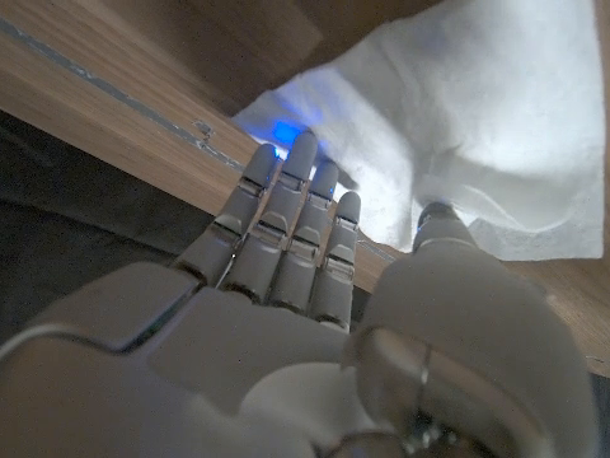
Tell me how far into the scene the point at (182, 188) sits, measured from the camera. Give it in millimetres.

376

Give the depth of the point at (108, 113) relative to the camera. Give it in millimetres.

233

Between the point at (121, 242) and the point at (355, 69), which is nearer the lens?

point at (355, 69)

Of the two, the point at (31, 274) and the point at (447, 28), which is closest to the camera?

point at (447, 28)

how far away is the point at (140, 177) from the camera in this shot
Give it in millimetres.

408

